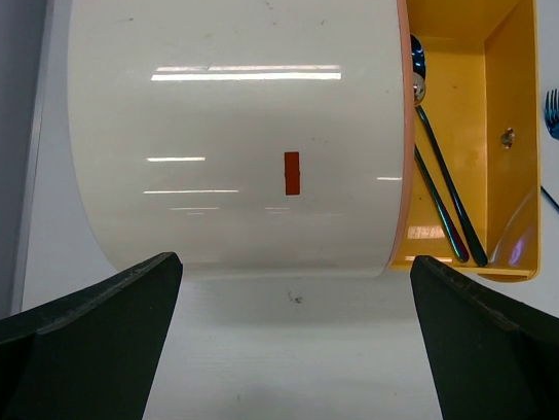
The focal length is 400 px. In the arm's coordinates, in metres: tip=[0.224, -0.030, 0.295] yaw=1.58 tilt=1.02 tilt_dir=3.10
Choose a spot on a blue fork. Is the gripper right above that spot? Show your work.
Blue fork: pixel (557, 127)
Spot straight below the gripper: (288, 265)
Gap right in the picture ~ 0.315 m
Gap up in the picture ~ 0.163 m
Picture right, in the arm's axes = (cos(yaw), sin(yaw)) = (cos(1.58), sin(1.58)) = (-0.009, 1.000)
Picture up, in the arm's axes = (-sin(yaw), cos(yaw)) = (-1.000, -0.009)
Move = gap right * picture right + gap up * picture up = 0.315 * (-0.009, 1.000) + 0.163 * (-1.000, -0.009) = (-0.166, 0.314) m
New position = tip + move = (0.224, -0.030) + (-0.166, 0.314) = (0.058, 0.284) m
Length of the move = sqrt((-0.166)**2 + 0.314**2) = 0.355 m
Lined up (within 0.02 m)? 0.355 >= 0.02, so no
